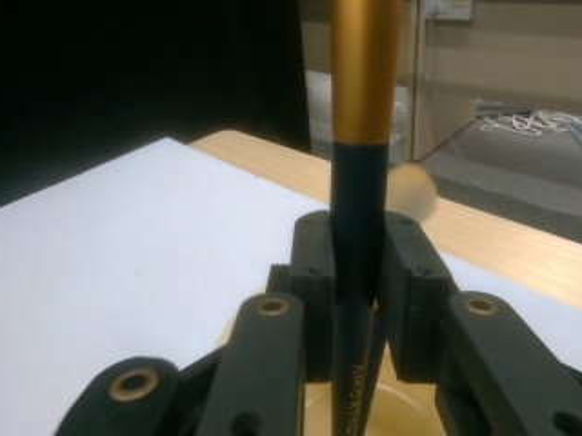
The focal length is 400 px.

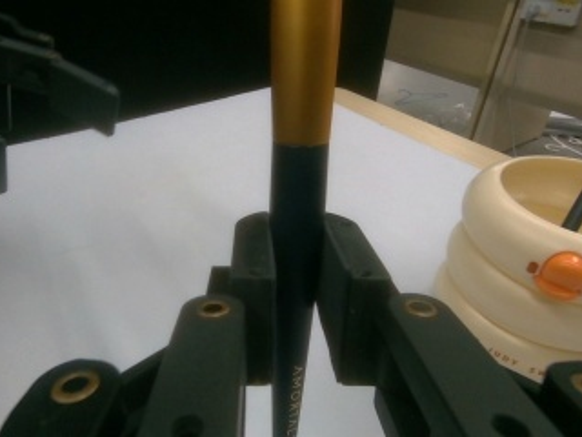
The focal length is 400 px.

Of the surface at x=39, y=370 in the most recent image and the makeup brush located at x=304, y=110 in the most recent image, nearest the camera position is the makeup brush located at x=304, y=110 in the most recent image.
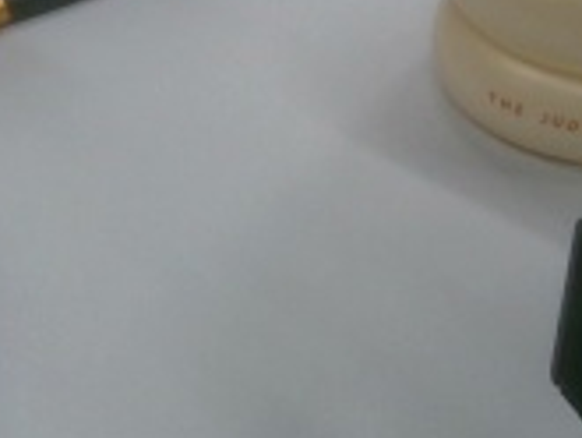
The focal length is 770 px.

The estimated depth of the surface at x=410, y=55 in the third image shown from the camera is 296 millimetres.
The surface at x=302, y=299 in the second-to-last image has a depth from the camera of 95 millimetres.
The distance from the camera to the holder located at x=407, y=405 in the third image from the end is 195 millimetres.
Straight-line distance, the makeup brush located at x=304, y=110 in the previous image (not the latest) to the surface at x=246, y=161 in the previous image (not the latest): 366 millimetres.
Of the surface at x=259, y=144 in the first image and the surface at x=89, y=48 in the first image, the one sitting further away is the surface at x=89, y=48 in the first image.
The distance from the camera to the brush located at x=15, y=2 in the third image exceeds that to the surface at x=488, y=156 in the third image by 60 millimetres.
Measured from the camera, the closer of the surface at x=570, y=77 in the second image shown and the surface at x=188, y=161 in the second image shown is the surface at x=188, y=161 in the second image shown.
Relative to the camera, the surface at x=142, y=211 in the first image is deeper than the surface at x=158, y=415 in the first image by 357 millimetres.
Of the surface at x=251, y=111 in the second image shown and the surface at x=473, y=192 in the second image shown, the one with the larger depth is the surface at x=251, y=111 in the second image shown.
